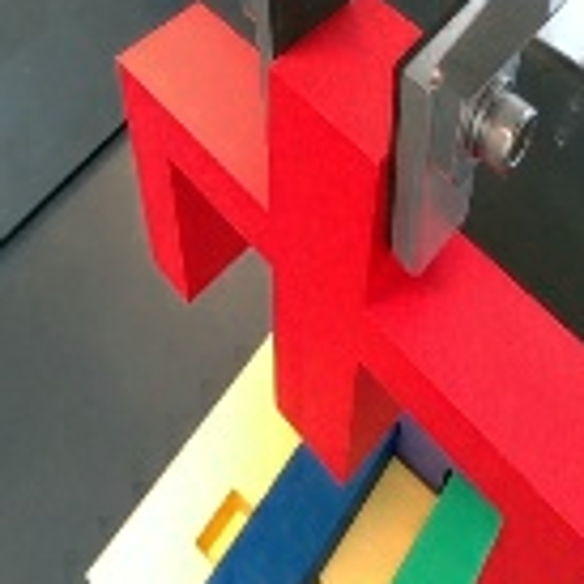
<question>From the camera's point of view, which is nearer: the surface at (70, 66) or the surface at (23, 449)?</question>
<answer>the surface at (23, 449)</answer>
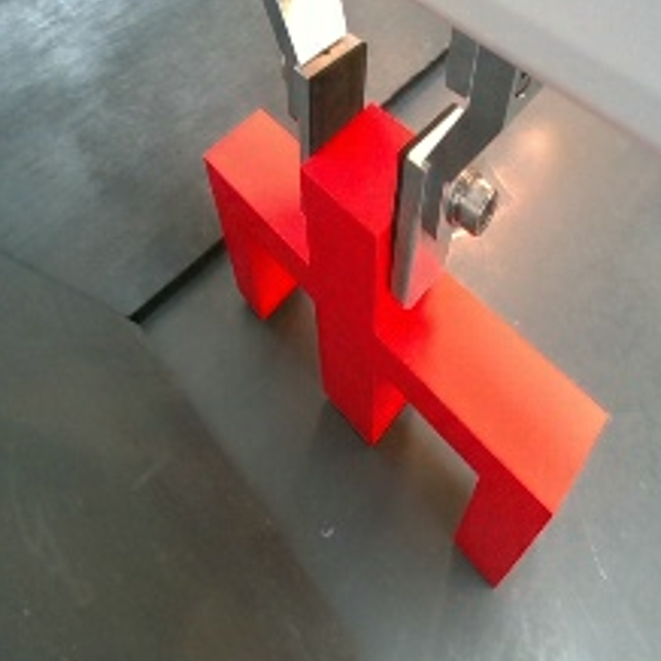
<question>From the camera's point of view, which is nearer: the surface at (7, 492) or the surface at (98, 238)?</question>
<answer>the surface at (7, 492)</answer>
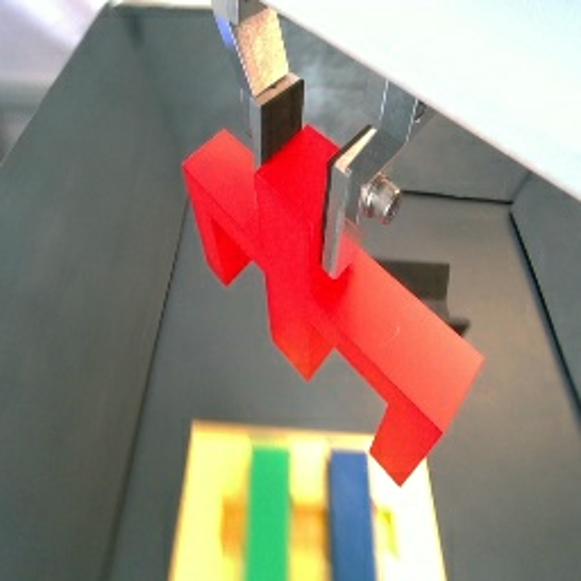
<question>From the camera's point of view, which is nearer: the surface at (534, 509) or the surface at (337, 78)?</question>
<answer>the surface at (534, 509)</answer>
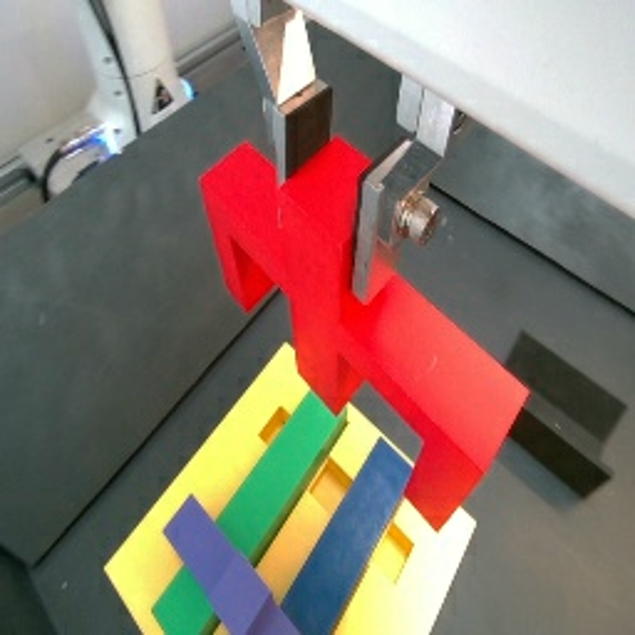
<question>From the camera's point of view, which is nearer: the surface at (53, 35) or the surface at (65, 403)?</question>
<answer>the surface at (65, 403)</answer>
